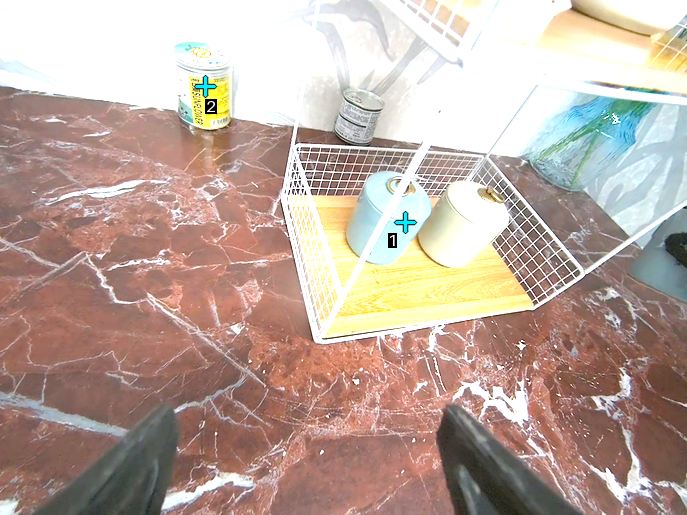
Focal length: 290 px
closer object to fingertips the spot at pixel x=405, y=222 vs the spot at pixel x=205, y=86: the spot at pixel x=405, y=222
